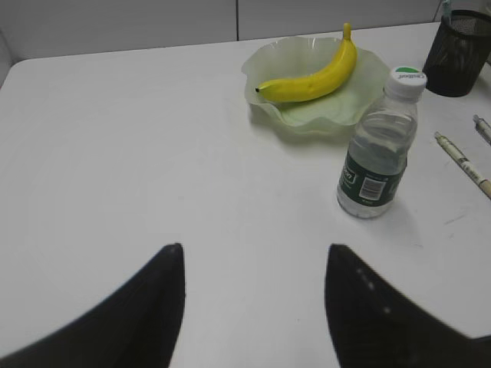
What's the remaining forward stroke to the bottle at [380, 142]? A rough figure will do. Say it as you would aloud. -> two hundred thirty-five millimetres
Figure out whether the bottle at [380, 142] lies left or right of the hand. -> right
